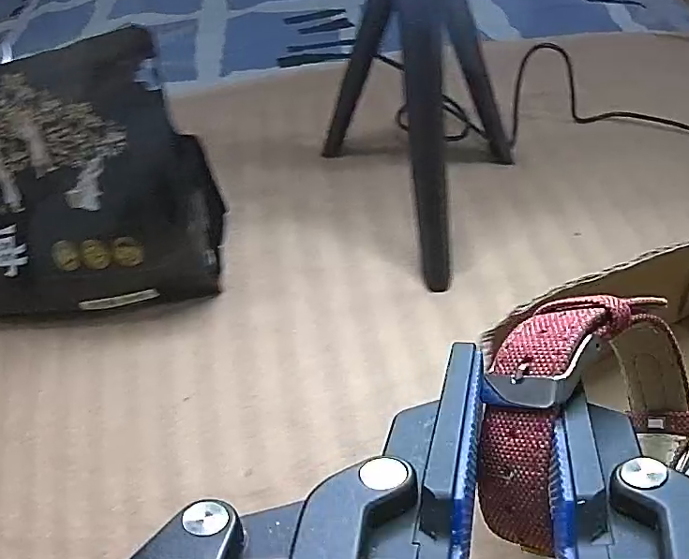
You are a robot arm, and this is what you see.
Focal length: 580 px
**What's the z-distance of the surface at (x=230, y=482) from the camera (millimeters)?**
approximately 247 mm

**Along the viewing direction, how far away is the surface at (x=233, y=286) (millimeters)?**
approximately 319 mm

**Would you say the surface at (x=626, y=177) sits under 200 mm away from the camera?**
no

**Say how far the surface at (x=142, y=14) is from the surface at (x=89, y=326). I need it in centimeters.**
approximately 43.8 cm

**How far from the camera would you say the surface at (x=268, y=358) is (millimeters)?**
approximately 288 mm

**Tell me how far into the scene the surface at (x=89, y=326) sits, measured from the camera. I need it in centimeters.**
approximately 30.9 cm

